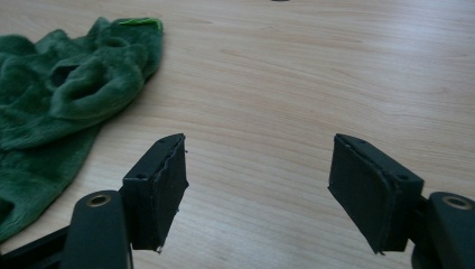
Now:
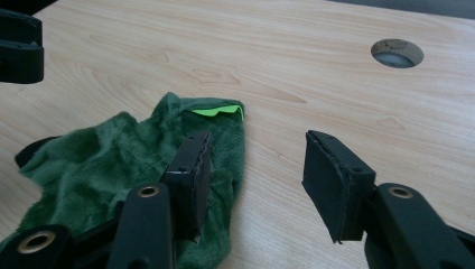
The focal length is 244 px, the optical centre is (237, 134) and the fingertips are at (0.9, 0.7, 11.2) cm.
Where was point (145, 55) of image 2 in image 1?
[80, 5]
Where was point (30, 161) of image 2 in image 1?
out of view
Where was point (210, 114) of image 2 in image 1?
[133, 22]
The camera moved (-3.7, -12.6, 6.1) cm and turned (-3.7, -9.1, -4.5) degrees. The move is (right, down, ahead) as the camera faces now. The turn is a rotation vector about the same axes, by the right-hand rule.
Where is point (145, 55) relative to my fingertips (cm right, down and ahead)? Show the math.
Same point in image 1: (80, 5)
Lens distortion: small
Without the rotation = (80, 5) rotated by (3.7, 9.1, 4.5) degrees = (136, -14)
Shift in y = -14 − 55 = -69 px
Pixels from centre = -14 − 134 = -148 px
Depth = (focal length × move down − pixels from centre × move ahead) ÷ shift = (244 × (-12.6) − (-148) × 6.1) ÷ (-69) = (-3074.4 − (-902.8)) ÷ (-69) = -2171.6 ÷ (-69) = 31.5 cm
Right of the camera = (x − centre x) × depth ÷ focal length = (145 − 237) × 31.5 ÷ 244 = -11.9 cm
Down from the camera = (y − centre y) × depth ÷ focal length = (55 − 134) × 31.5 ÷ 244 = -10.2 cm
From the fingertips = (right, down, depth) − fingertips = (-11.9, -10.2, 31.5) − (0.9, 0.7, 11.2) = (-12.8, -10.9, 20.3) cm
Would the fingertips close on that exact spot? no
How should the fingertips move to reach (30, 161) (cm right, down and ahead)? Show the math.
Same point in image 1: out of view, so can't triangulate
Estimated depth ≈ 18.1 cm
Right of the camera ≈ -15.5 cm
Down from the camera ≈ 2.1 cm
From the fingertips = (right, down, depth) − fingertips = (-15.5, 2.1, 18.1) − (0.9, 0.7, 11.2) = (-16.4, 1.4, 6.9) cm
Would the fingertips close on that exact spot? no
